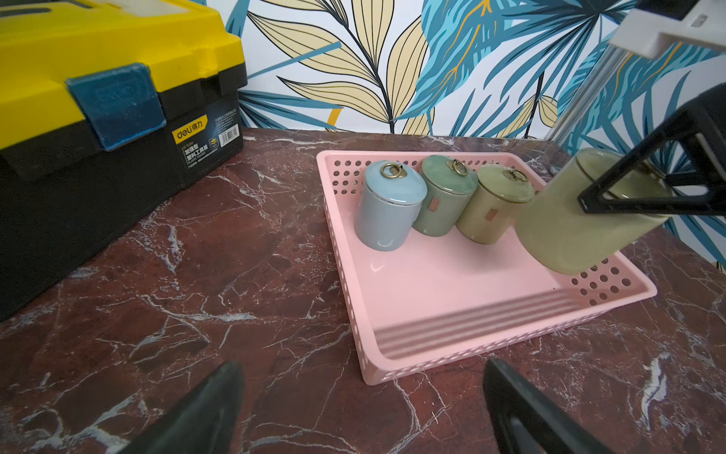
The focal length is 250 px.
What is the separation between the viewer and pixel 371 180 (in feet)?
0.980

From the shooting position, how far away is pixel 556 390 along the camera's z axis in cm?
27.0

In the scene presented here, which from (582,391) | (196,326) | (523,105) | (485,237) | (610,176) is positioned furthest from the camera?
(523,105)

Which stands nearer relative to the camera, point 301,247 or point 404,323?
point 404,323

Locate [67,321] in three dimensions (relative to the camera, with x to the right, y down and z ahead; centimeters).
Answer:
(-26.8, 8.1, 23.0)

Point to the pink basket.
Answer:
[432, 363]

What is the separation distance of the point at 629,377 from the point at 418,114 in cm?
55.1

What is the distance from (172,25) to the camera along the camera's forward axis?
26.4 cm

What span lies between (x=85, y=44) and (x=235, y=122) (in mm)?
194

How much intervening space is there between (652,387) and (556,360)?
0.115 m

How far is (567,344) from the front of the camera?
0.308 m

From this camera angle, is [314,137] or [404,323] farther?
[314,137]

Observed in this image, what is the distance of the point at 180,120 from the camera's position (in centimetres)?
30.7

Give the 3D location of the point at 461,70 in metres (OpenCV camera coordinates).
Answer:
(0.224, -0.326, 0.571)

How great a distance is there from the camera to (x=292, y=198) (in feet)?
1.269

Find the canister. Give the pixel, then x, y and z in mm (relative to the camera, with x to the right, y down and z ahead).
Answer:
[580,220], at (184, -4, 214)

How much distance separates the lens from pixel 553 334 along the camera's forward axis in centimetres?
31.5

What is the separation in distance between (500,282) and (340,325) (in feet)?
0.750

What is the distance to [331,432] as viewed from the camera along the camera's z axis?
21.3cm
